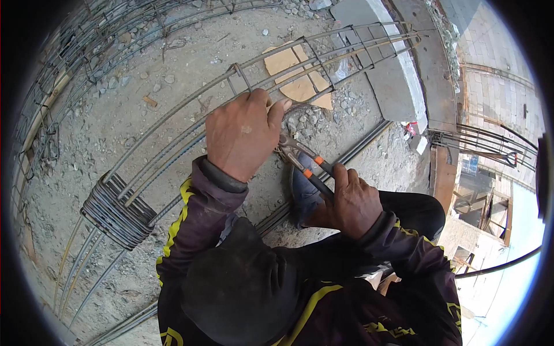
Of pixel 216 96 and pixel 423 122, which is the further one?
pixel 423 122

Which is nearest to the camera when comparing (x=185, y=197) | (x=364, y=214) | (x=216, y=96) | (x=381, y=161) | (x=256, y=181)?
(x=185, y=197)

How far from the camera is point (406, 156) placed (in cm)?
95.9

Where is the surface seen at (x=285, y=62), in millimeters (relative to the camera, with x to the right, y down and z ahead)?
(19, -374, 488)

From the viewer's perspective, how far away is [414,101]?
1.729 feet

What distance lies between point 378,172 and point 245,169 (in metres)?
0.85

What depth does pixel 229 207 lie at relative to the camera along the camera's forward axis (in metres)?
0.20

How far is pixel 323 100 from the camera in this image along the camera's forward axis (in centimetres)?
58.2

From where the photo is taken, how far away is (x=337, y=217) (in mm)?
273

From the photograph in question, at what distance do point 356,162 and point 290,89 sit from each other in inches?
16.82

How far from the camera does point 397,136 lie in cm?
84.7

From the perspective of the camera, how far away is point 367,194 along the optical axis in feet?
0.83

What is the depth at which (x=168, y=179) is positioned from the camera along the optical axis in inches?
16.94

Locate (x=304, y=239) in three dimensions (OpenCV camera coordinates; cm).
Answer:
(10.1, 25.3, 69.0)

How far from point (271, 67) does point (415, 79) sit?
0.62m

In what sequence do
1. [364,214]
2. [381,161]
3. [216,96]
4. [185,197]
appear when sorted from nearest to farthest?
[185,197]
[364,214]
[216,96]
[381,161]

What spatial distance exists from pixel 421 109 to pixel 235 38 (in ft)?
2.61

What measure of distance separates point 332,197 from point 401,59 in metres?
0.64

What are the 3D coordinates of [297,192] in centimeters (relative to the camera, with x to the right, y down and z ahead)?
(5.6, 4.5, 54.2)

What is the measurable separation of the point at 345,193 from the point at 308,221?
354mm

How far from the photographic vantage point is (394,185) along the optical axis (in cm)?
94.4

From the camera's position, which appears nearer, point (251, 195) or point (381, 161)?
point (251, 195)

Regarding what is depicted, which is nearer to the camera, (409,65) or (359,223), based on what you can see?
(359,223)
